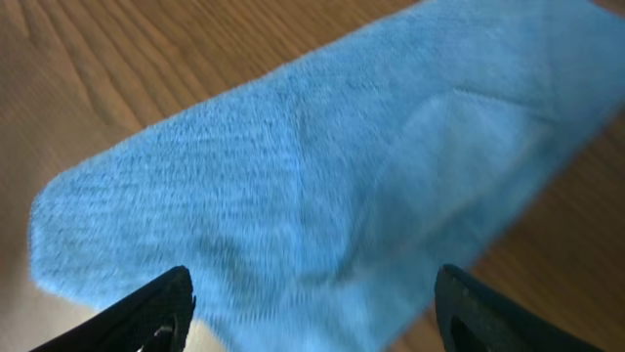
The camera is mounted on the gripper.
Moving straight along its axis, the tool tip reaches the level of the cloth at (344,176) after 4.0in.
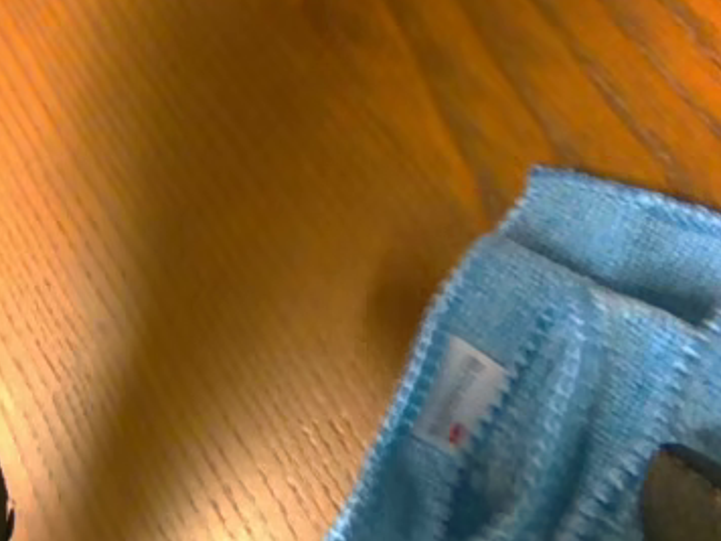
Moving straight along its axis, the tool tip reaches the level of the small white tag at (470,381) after 1.8in.
